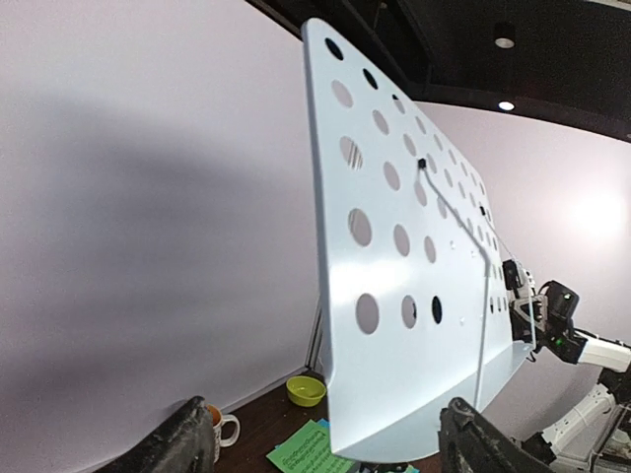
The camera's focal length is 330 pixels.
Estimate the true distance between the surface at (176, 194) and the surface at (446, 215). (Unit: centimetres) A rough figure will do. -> About 47 cm.
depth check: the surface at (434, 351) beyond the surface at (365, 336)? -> Yes.
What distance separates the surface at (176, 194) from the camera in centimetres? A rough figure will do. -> About 55 cm.
